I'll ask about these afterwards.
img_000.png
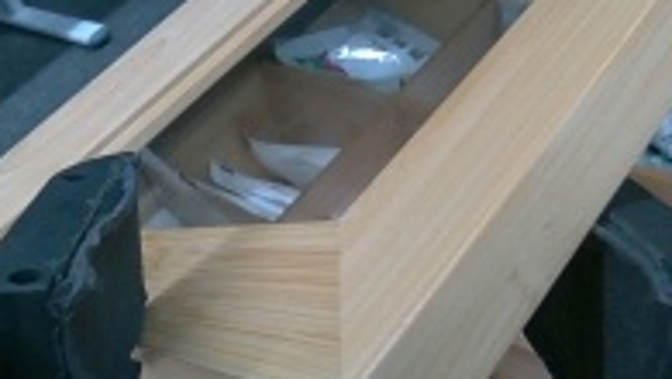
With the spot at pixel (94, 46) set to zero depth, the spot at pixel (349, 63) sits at -154.0 cm.
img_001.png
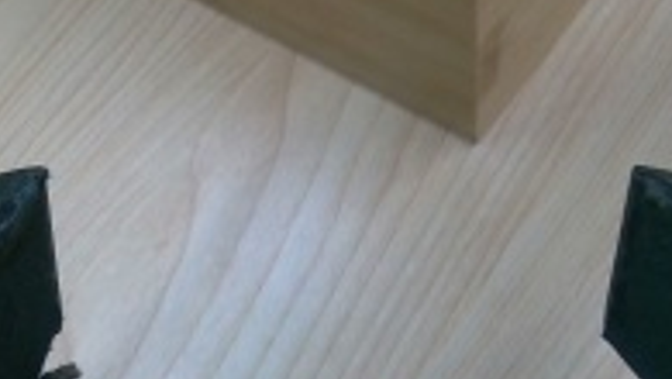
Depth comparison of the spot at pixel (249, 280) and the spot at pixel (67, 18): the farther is the spot at pixel (67, 18).
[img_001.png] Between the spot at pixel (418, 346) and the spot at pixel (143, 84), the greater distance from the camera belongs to the spot at pixel (143, 84).
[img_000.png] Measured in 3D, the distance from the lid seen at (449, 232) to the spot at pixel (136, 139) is 22.5 cm.
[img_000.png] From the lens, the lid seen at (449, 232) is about 8.1 cm away.
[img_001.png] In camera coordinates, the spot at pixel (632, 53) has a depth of 19.6 cm.
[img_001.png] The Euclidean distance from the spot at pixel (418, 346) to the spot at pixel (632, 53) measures 9.3 cm.
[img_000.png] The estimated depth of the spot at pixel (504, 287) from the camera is 8.0 cm.
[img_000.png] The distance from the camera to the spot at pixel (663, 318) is 7.3 cm.
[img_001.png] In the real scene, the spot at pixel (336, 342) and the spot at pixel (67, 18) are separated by 14.0 cm, point to point.
